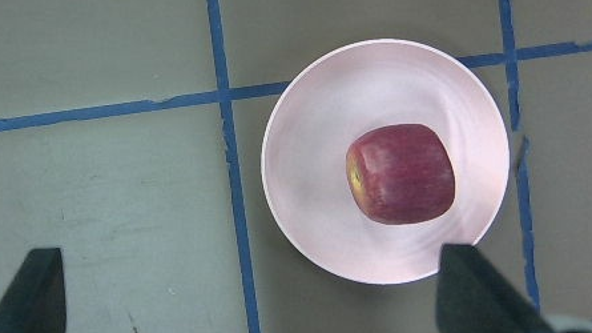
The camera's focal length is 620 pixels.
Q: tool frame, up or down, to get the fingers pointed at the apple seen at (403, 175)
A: Down.
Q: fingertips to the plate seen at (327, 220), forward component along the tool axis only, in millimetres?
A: Roughly 343mm.
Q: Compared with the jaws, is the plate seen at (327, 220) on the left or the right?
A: Right.
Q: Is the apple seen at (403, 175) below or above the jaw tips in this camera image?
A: Above.
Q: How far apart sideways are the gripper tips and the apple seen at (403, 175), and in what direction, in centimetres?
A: Right 12cm.
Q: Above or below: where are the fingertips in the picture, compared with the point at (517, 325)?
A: Above.
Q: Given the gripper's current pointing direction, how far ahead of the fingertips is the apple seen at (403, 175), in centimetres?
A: Roughly 28cm.
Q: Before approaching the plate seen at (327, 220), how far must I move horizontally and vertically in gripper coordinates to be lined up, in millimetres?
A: Right 83mm / down 125mm.
